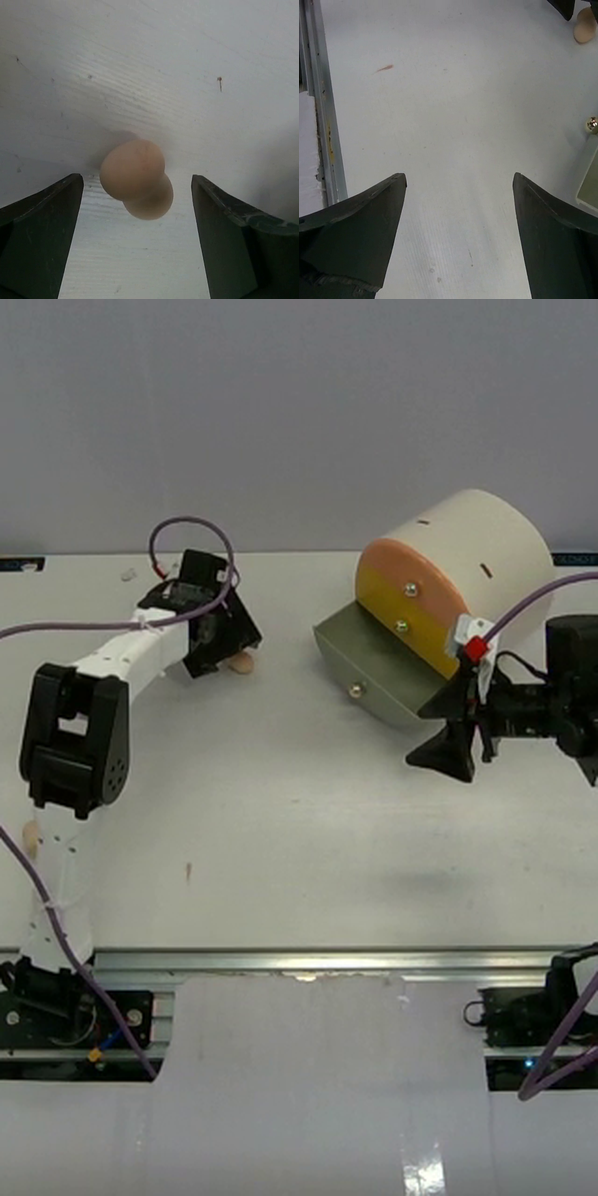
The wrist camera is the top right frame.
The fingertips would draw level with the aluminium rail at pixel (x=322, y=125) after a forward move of 8.5 inches.
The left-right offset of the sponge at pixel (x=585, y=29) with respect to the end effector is 7.6 inches to the right.
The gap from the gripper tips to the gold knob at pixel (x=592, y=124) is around 9.1 inches.
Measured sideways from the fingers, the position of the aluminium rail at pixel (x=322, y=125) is 9.7 inches to the left.
